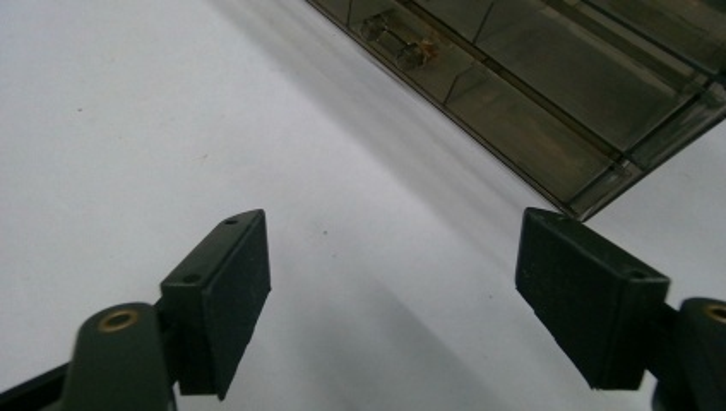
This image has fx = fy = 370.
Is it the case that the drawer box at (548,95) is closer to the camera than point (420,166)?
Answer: Yes
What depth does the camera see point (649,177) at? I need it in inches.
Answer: 7.3
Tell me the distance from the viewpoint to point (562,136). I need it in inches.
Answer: 5.7
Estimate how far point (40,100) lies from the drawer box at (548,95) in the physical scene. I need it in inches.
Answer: 7.9
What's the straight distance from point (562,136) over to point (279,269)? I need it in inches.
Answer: 4.7
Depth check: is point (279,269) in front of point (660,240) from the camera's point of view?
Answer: Yes
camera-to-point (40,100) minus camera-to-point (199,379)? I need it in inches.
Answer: 3.4
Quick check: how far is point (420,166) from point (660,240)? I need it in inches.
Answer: 4.4
